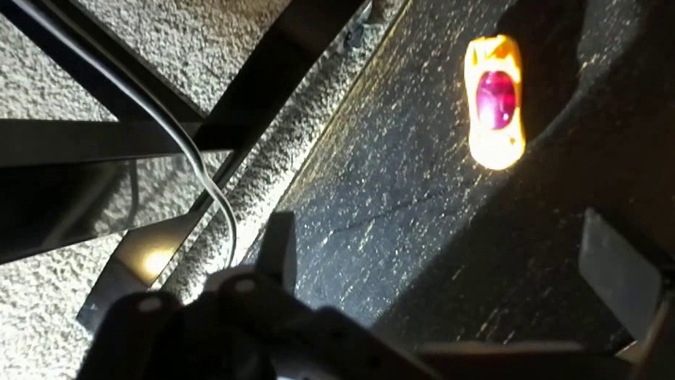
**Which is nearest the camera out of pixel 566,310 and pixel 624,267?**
Pixel 624,267

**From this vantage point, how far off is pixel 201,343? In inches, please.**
4 in

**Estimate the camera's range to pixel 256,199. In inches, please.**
32 in

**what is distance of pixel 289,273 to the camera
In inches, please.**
5 in

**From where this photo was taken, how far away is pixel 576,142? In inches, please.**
12 in

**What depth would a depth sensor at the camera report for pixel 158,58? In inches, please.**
32 in

